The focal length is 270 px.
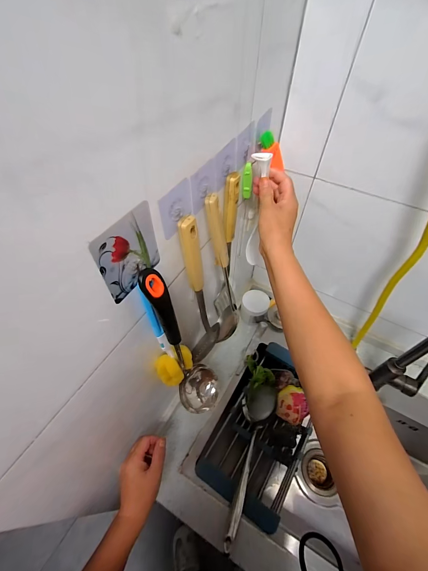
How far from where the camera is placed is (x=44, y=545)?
1016 millimetres

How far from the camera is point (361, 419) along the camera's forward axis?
26.9cm

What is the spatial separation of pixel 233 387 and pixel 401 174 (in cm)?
57.2

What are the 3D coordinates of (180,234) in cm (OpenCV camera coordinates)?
(-3.9, -6.0, 31.7)

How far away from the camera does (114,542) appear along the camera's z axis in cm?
36.6

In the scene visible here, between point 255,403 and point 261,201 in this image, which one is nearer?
point 261,201

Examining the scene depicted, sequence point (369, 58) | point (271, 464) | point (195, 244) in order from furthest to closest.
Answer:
point (271, 464)
point (369, 58)
point (195, 244)

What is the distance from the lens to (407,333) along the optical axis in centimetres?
70.4

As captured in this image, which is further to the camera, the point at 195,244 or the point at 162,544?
the point at 162,544

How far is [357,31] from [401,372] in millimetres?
632

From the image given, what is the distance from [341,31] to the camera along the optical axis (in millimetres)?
389

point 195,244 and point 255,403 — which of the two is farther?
point 255,403

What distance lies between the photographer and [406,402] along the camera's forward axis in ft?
2.29

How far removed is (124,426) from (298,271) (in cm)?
43.3

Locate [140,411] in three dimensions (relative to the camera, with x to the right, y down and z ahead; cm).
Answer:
(-15.1, 26.1, 54.2)

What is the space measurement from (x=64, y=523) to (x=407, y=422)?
134.3 centimetres

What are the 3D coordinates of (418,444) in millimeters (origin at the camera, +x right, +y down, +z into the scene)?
(611, 476, 780)

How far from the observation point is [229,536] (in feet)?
1.55

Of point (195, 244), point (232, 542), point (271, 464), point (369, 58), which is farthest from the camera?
point (271, 464)

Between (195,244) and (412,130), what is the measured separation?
0.39 meters

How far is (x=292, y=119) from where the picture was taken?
1.612 feet

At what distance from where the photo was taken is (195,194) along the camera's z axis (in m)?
0.33

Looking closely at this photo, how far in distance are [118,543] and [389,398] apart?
0.71 metres
